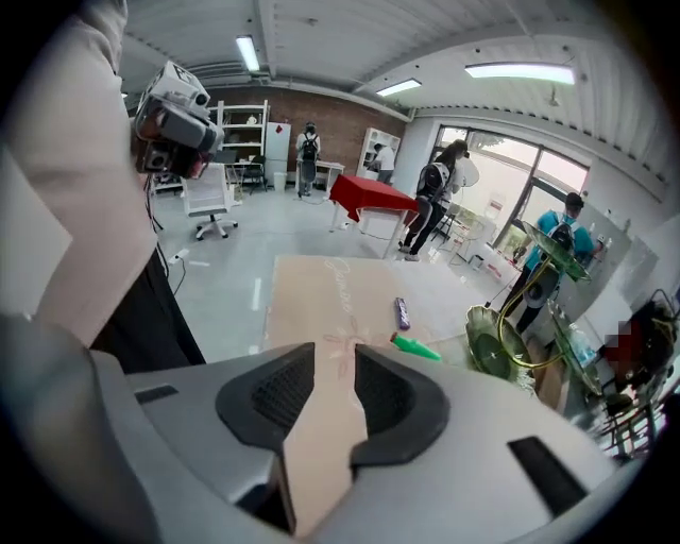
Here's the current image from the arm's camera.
Determine the distance from the surface at column 361, row 272 to the surface at column 262, row 240. Measure in feet. Reply in plain English.
A string stretched from the surface at column 361, row 272 to the surface at column 262, row 240 would measure 6 feet.
If you stretched a string from the surface at column 346, row 185 straight to the surface at column 447, row 192, how long would it be, in feet? Reply in plain English.
Taking depth into account, the surface at column 346, row 185 and the surface at column 447, row 192 are 4 feet apart.
Can you tell me whether the surface at column 275, row 245 or the surface at column 240, row 211 is closer to the camera? Reply in plain English.
Looking at the surface at column 275, row 245 and the surface at column 240, row 211, the camera sits closer to the surface at column 275, row 245.
How much farther into the scene does the surface at column 447, row 192 lie than the surface at column 322, row 405, in feet? Reply in plain English.
The extra depth of the surface at column 447, row 192 over the surface at column 322, row 405 is 4 feet.
distance camera the surface at column 262, row 240
Measure in feet. Reply in plain English.
The image puts the surface at column 262, row 240 at a depth of 6 feet.
Estimate depth: the surface at column 346, row 185. Measure in feet. Reply in plain English.
In this image, the depth of the surface at column 346, row 185 is roughly 5 feet.
